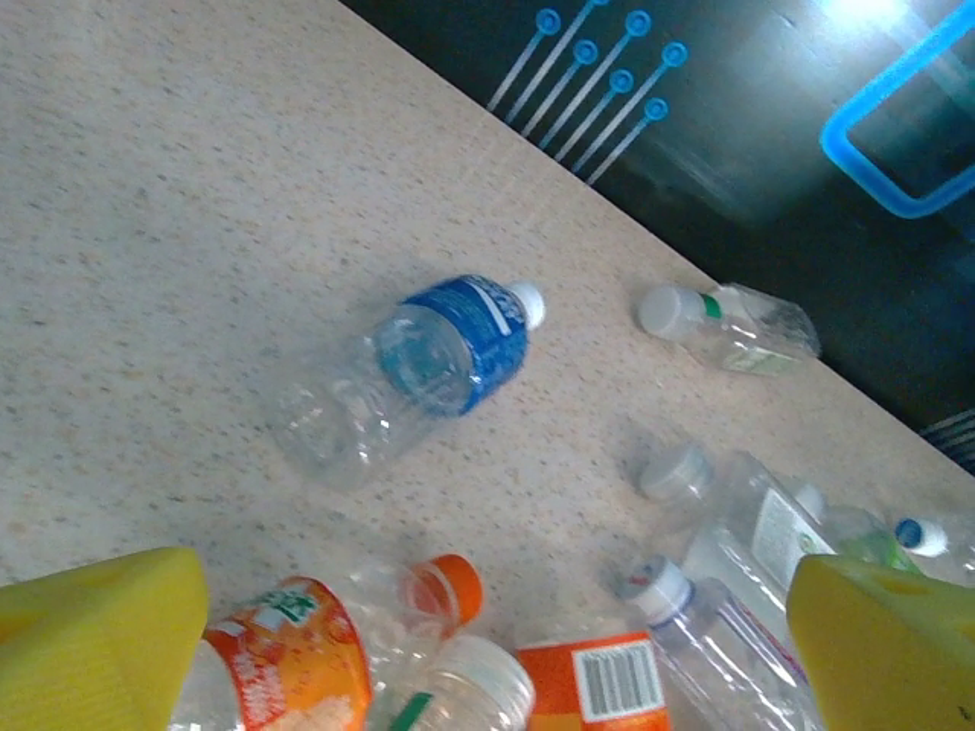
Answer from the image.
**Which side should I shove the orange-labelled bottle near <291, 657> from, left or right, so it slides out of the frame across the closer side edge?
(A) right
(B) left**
A

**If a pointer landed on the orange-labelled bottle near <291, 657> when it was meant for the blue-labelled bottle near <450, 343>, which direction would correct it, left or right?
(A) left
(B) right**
B

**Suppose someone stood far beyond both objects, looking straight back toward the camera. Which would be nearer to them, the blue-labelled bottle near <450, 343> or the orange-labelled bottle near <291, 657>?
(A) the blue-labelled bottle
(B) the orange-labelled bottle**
A

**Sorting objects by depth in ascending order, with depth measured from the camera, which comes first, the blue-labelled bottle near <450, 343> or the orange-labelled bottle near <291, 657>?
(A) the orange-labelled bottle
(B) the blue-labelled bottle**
A

